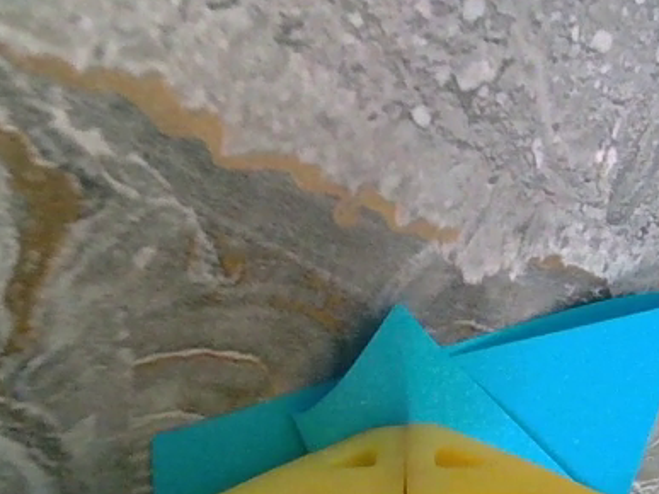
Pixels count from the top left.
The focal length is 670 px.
What left-right shift would put the TCP in line with the paper at (586, 372)? Answer in meters. Leave out the unit. Use signs: + is left.
-0.031
Estimate depth: the paper at (586, 372). Answer in meters. Leave out the unit.
0.111
